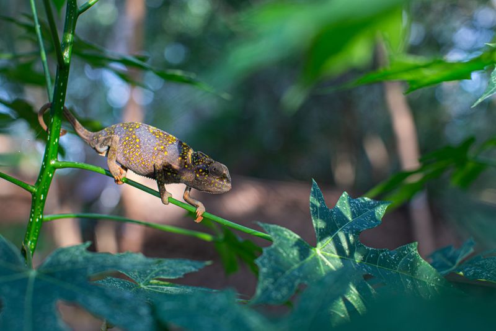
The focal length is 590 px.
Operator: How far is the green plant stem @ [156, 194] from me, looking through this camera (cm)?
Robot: About 43.7 cm
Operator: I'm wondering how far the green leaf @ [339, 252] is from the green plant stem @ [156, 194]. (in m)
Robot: About 0.140 m
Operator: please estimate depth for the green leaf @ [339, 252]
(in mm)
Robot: About 397 mm
